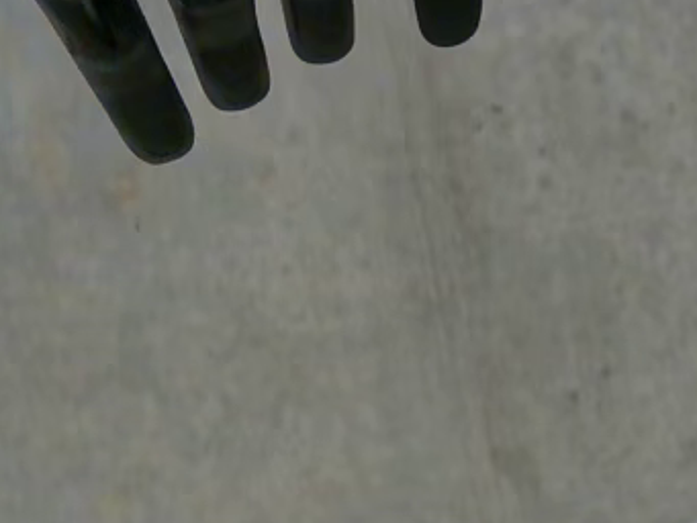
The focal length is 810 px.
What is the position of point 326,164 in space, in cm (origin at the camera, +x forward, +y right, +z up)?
(70.8, -1.7, 8.2)

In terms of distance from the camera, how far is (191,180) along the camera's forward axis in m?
0.696

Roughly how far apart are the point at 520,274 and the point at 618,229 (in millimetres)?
106

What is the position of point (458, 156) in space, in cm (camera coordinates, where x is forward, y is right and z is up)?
(72.0, 9.9, 9.3)

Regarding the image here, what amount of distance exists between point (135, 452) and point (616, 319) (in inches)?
17.27

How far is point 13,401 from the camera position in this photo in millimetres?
674

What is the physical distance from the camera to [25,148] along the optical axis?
0.686 metres

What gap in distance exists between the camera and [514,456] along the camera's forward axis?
710 millimetres

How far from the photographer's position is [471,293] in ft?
2.344

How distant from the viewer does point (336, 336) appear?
0.700m

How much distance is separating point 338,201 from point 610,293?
0.867 ft

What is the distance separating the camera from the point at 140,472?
0.679m

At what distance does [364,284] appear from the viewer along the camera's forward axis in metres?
0.705

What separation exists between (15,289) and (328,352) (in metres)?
0.250

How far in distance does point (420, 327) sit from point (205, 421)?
0.198 m

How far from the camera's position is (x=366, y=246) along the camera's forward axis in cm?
70.7

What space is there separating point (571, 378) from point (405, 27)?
1.139 feet

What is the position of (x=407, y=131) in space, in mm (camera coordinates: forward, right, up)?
(716, 53, 113)
